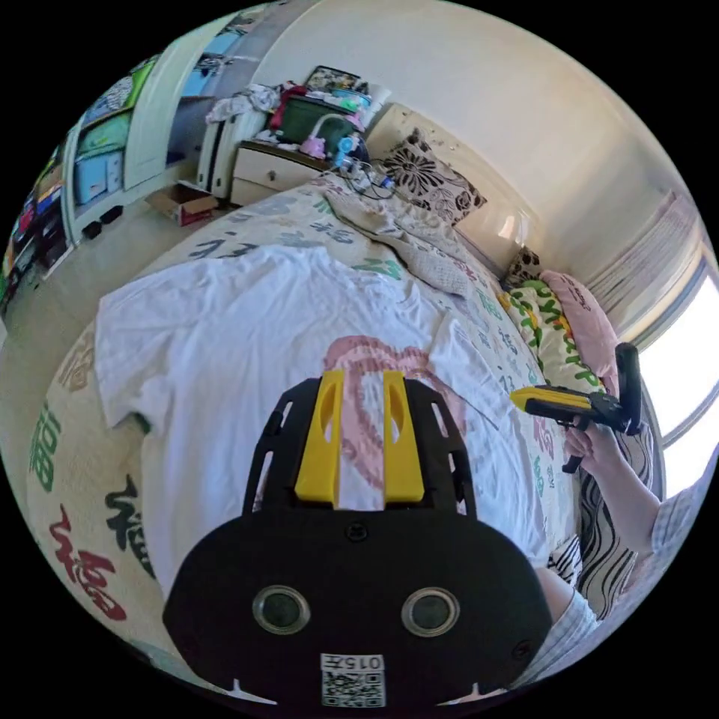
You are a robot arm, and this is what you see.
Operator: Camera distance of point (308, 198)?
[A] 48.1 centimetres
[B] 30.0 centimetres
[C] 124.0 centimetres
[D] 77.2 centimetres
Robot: [A]
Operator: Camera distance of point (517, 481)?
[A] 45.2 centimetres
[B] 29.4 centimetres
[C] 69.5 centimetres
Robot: [B]
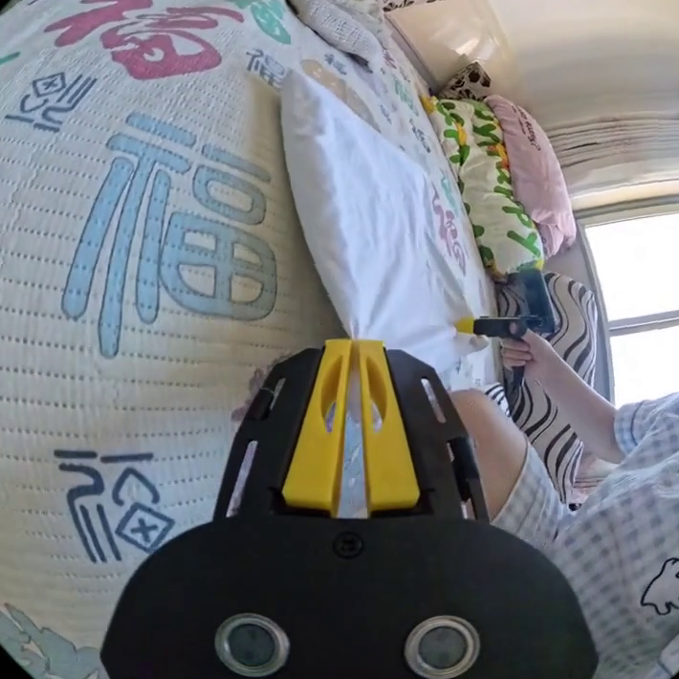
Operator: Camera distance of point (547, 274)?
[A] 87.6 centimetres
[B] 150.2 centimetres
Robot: [A]
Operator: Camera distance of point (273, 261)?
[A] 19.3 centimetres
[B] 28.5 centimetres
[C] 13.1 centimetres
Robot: [A]
